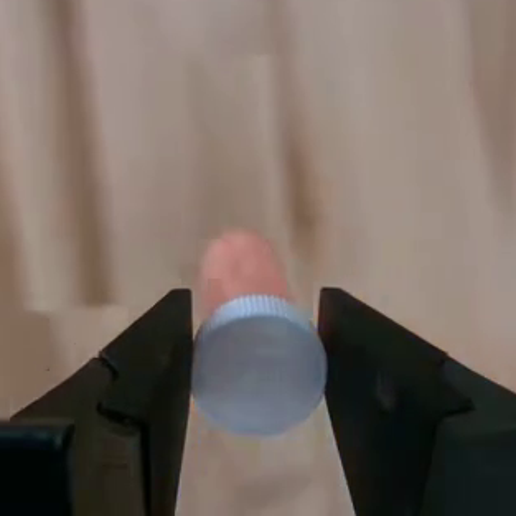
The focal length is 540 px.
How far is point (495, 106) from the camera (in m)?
0.263
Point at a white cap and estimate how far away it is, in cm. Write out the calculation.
Pixel: (258, 348)
Endpoints: (258, 295), (258, 434)
Span in the image = 434 - 295 = 139 px
Real span ≈ 2.5 cm
Distance from the camera = focal length × real span / span in the image = 540 × 2.5 / 139 = 9.7 cm
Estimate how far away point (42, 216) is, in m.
0.269
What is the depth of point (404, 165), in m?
0.266
